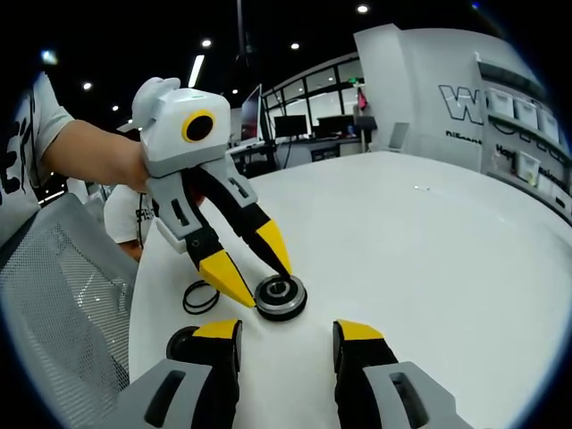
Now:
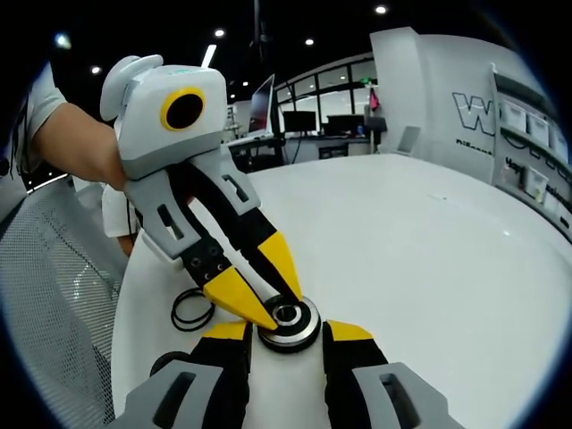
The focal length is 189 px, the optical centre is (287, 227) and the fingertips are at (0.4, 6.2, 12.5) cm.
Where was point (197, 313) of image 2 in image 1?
[205, 298]
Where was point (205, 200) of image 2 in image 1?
[213, 198]
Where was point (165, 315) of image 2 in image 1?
[177, 303]
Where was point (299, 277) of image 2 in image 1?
[290, 257]
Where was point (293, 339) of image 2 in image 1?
[282, 307]
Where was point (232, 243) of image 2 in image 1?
[236, 231]
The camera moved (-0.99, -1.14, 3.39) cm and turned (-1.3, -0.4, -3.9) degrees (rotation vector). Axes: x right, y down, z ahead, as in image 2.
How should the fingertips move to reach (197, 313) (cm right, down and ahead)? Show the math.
Match in image 1: (205, 298)
Lens distortion: too large to triangulate
Depth by eye ≈ 13.9 cm
Right of the camera ≈ -7.8 cm
Down from the camera ≈ 7.4 cm
From the fingertips = (right, down, depth) − fingertips = (-7.8, 7.4, 13.9) − (0.4, 6.2, 12.5) = (-8.2, 1.2, 1.4) cm
Between the fingers? no
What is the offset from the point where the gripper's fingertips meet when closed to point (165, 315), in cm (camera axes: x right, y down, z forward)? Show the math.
Match in image 1: (177, 303)
Lens distortion: too large to triangulate
Depth by eye ≈ 13.2 cm
Right of the camera ≈ -11.0 cm
Down from the camera ≈ 8.0 cm
From the fingertips = (right, down, depth) − fingertips = (-11.0, 8.0, 13.2) − (0.4, 6.2, 12.5) = (-11.4, 1.8, 0.7) cm
Between the fingers? no
